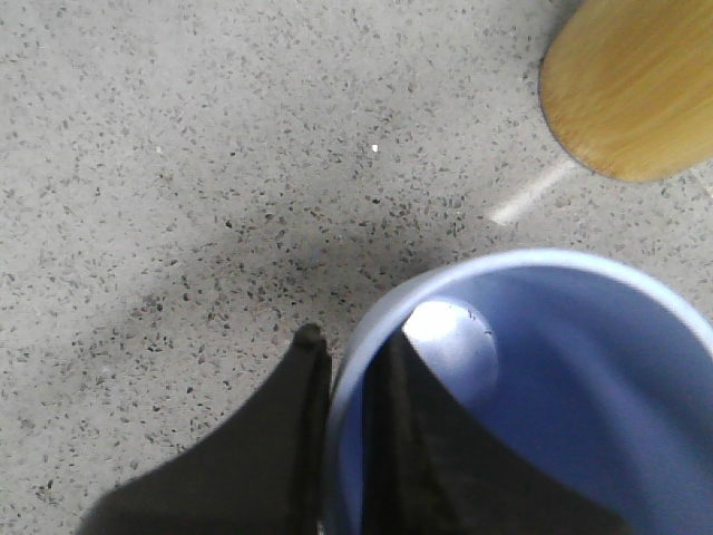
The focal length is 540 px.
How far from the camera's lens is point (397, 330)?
0.114 meters

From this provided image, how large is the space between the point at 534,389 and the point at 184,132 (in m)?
0.166

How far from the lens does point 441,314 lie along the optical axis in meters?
0.189

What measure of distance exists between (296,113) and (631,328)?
0.158m

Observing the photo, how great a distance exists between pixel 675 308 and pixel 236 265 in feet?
0.517

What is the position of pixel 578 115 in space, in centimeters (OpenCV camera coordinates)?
(8.6, -5.0, 21.5)

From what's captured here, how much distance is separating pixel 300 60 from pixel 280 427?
0.190 metres

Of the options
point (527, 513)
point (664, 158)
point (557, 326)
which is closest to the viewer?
point (527, 513)

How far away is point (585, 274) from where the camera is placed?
0.115 m

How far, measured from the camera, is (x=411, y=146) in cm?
23.3

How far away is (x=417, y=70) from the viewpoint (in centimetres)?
23.8

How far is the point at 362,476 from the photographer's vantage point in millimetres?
113

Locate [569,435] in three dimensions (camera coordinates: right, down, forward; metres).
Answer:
(0.058, 0.052, 0.149)

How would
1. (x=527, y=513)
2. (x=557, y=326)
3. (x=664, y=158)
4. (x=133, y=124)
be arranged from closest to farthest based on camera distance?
(x=527, y=513), (x=557, y=326), (x=664, y=158), (x=133, y=124)

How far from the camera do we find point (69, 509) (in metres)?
0.202

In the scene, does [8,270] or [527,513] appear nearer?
[527,513]

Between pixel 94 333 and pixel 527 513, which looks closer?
pixel 527 513

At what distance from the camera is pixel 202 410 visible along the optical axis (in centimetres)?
21.0

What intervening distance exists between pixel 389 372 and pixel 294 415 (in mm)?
23

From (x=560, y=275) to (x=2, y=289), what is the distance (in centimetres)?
20.4

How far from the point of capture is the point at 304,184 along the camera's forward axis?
22.7 centimetres

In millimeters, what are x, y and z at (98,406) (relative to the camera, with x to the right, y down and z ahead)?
(-98, 62, 208)

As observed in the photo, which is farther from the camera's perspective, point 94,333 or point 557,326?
point 94,333
